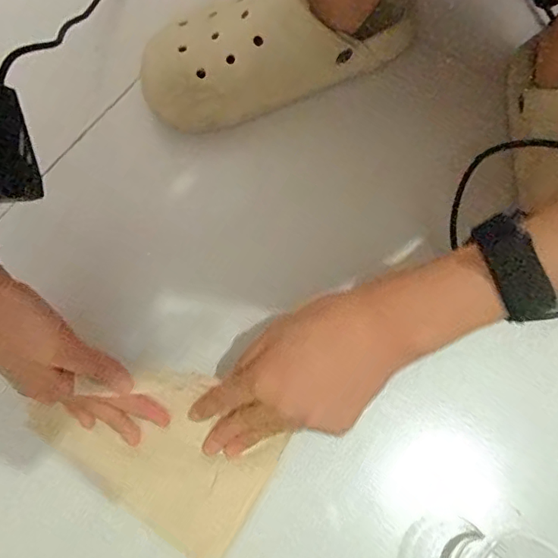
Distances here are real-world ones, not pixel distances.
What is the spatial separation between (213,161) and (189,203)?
4.5 centimetres

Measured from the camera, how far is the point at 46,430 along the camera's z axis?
357mm

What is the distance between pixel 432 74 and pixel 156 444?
38.5cm

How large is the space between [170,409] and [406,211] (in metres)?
0.253

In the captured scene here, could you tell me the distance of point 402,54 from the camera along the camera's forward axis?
45.6 cm

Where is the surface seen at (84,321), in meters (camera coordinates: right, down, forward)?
(-0.152, 0.033, 0.398)

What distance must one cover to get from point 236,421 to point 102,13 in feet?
1.327

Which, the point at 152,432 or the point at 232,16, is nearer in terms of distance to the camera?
the point at 152,432

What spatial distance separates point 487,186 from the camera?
0.433 m

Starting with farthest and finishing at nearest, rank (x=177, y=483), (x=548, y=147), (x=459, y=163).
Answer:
(x=459, y=163)
(x=548, y=147)
(x=177, y=483)

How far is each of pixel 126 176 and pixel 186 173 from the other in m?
0.052

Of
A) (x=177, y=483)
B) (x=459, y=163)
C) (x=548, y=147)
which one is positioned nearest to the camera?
(x=177, y=483)

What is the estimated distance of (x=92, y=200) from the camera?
0.437 metres

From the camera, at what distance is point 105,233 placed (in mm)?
428

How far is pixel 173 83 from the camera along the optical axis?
1.347ft

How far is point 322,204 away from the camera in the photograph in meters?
0.453

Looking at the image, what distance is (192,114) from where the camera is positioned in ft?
1.376

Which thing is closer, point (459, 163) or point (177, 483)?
point (177, 483)

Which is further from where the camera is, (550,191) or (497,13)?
(497,13)

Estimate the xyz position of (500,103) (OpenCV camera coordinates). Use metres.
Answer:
(0.189, -0.150, 0.435)

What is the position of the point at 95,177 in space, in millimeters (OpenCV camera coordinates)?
(-160, -88, 443)

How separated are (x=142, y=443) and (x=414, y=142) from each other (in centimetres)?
33.7

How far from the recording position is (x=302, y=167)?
458 millimetres
